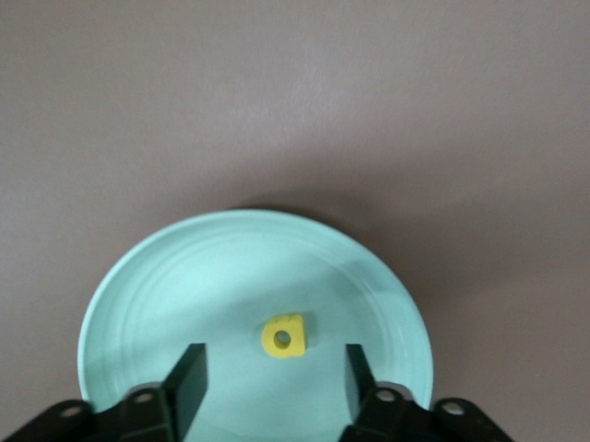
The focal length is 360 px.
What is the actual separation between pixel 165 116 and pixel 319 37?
9.2 cm

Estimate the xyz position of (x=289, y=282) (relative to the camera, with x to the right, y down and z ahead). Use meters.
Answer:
(-0.005, 0.033, 0.206)

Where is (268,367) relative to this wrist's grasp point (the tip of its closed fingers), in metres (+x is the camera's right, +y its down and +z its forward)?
(-0.008, 0.026, 0.054)

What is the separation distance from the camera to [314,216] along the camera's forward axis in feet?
0.668

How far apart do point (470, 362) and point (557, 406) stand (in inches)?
2.55

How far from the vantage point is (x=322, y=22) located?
0.181 m

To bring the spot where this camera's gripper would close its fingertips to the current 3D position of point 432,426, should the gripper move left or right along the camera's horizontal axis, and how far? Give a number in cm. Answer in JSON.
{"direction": "right", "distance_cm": 5.0}

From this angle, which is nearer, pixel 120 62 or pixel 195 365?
pixel 195 365

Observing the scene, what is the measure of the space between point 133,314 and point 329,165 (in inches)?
5.64

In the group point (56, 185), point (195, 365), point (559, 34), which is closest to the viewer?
point (195, 365)

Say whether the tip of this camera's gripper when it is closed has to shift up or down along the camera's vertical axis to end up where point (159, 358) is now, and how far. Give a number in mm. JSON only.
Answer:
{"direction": "down", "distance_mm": 20}

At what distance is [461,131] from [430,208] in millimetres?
44

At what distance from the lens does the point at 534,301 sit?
0.693 feet

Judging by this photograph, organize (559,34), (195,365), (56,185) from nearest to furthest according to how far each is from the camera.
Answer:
(195,365) → (559,34) → (56,185)

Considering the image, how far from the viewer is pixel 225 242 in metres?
0.200

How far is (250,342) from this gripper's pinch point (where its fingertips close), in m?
0.055

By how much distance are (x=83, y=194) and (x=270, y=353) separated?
142 mm

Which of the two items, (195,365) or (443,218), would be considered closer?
(195,365)

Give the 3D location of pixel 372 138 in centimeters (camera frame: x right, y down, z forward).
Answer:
(4.1, -4.7, 19.3)

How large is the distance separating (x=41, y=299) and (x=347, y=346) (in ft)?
0.632

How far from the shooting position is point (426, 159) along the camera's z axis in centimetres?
19.5

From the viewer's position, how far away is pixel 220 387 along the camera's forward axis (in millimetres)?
223

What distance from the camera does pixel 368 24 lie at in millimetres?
181

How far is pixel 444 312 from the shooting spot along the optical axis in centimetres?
21.4

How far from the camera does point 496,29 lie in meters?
0.180

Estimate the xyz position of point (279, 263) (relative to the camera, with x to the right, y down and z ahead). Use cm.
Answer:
(-1.0, 2.2, 20.3)
